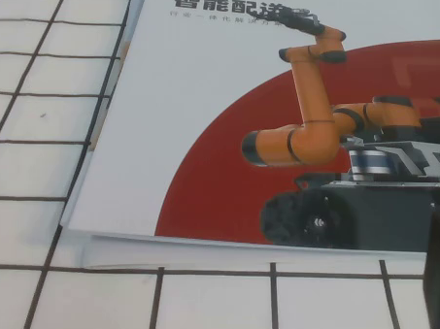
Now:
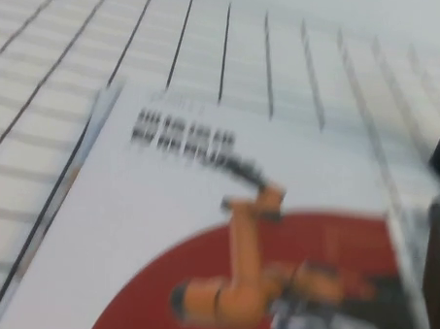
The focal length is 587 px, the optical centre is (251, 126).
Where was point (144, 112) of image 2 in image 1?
out of view
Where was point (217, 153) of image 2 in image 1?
[266, 9]
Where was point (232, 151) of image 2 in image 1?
[282, 5]
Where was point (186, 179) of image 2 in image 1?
[240, 35]
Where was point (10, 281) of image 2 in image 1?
[84, 156]
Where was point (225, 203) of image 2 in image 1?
[283, 55]
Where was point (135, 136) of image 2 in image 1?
[179, 5]
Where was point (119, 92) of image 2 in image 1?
out of view
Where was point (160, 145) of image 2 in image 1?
[206, 10]
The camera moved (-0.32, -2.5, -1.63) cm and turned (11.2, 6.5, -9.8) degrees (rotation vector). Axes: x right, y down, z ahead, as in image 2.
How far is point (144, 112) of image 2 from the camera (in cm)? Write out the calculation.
Same point in image 1: out of view, so can't triangulate
Estimated depth ≈ 46.2 cm
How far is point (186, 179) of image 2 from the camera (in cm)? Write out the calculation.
Same point in image 1: (240, 35)
Lens distortion: small
With the camera's turn undone = (240, 35) rotated by (-11.2, -6.5, 9.8) degrees = (179, 144)
Parallax in y = 144 - 179 = -35 px
Pixels from centre = 144 - 126 = 18 px
Depth = (focal length × move down - pixels from centre × move ahead) / parallax = (587 × (-2.5) - 18 × (-1.63)) / (-35) = (-1467.5 - (-29.34)) / (-35) = -1438.16 / (-35) = 41.1 cm
